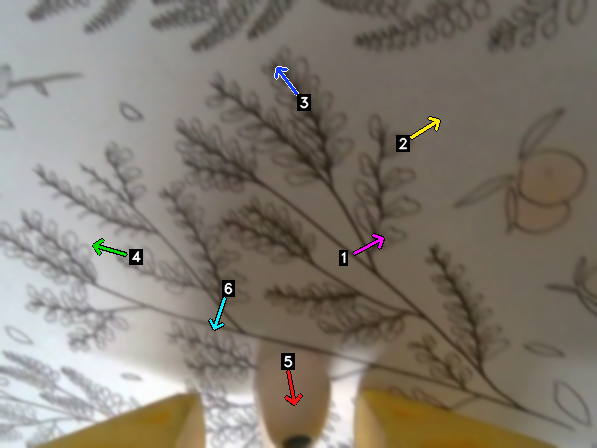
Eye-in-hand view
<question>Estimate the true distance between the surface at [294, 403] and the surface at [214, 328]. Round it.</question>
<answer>1 inch.</answer>
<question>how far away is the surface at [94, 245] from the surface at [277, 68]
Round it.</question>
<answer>2 inches.</answer>
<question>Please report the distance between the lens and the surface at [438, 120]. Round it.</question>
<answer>3 inches.</answer>
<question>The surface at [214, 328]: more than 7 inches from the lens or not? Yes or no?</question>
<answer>No.</answer>
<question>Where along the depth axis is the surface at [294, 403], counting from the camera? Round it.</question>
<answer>3 inches.</answer>
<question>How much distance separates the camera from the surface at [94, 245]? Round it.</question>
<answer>4 inches.</answer>
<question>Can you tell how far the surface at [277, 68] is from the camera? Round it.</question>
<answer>3 inches.</answer>
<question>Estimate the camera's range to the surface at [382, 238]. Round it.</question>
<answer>3 inches.</answer>
